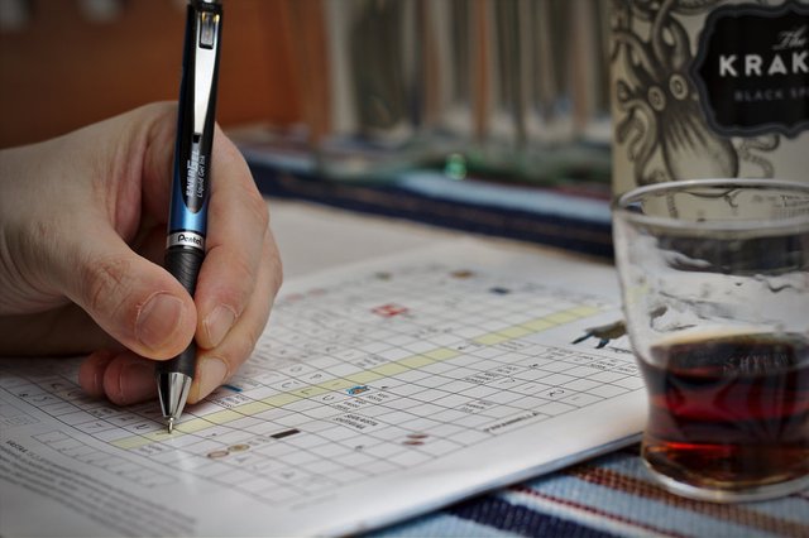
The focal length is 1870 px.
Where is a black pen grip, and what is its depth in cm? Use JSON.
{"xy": [188, 280], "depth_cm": 57.0}
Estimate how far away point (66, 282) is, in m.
0.580
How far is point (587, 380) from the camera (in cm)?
57.7
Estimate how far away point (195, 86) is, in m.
0.606
